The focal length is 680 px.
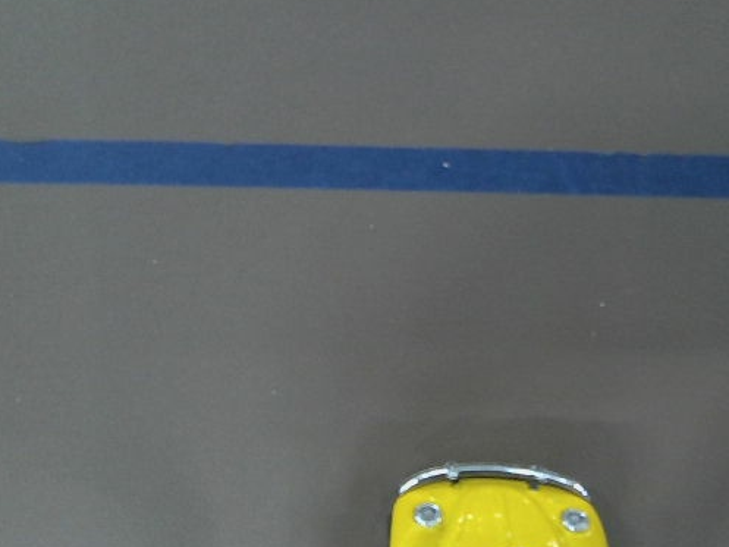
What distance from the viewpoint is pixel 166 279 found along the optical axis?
162 millimetres

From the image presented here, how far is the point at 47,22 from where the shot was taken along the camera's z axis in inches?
6.31

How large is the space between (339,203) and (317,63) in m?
0.03

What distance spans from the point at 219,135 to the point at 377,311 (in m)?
0.06

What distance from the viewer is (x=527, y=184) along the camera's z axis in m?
0.16

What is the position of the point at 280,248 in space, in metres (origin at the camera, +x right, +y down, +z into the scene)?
(-0.020, -0.006, 0.161)

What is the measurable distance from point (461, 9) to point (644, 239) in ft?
0.23

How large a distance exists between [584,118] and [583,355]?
0.185 ft

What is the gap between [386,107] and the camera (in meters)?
0.16

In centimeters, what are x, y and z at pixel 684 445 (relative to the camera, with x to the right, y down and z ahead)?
(7.8, 4.2, 16.2)

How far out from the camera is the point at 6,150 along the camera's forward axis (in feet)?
0.53

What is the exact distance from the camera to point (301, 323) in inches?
6.38

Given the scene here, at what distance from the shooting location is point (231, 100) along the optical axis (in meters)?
0.16

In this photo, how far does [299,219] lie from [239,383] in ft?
0.14

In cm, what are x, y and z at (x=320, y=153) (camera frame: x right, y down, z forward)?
(-1.0, -2.8, 16.1)

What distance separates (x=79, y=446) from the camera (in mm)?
163

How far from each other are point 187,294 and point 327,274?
0.03 metres

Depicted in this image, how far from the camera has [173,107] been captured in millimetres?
161
